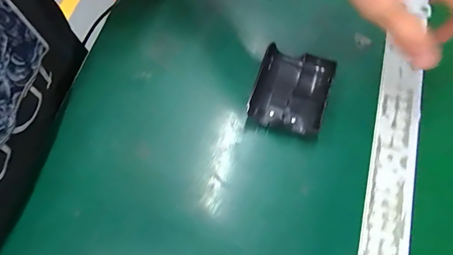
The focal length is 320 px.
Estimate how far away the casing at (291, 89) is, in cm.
31.3
